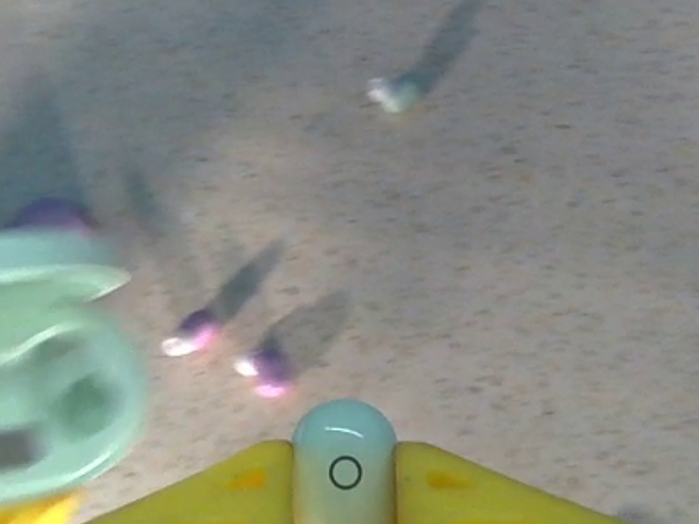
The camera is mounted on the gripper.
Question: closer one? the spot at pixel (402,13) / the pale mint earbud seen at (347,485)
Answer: That's the pale mint earbud seen at (347,485).

